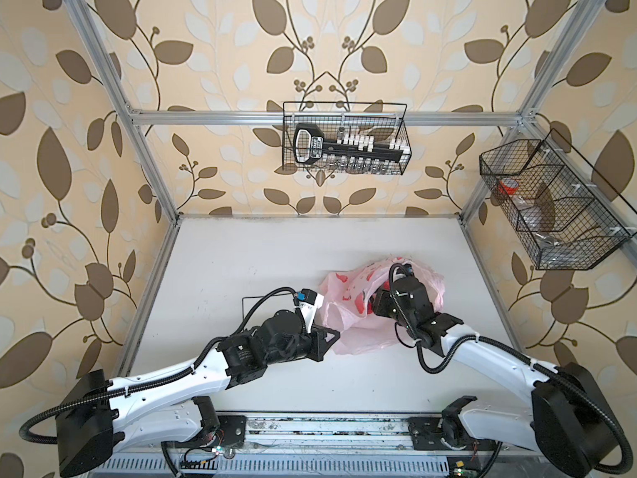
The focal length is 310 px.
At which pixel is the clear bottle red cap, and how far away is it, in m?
(541, 223), 0.813 m
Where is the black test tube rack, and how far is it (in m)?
(348, 152), 0.866 m
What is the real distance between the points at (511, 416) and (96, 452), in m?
0.654
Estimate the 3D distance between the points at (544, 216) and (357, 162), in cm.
51.2
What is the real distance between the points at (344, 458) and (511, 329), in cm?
66.4
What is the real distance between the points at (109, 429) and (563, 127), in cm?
116.1
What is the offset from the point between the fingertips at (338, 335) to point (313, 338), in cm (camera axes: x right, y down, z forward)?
-6.4, -1.8, -8.4
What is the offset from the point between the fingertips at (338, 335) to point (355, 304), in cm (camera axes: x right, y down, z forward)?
5.9, -5.3, 10.9
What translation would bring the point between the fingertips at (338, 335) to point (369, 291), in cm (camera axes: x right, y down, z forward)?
8.7, -9.7, 6.3
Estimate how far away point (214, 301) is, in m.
0.995
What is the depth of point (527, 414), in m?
0.509
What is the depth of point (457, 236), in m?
1.185
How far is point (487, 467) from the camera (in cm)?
70.0
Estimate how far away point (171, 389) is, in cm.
47.1
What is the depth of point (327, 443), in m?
0.741
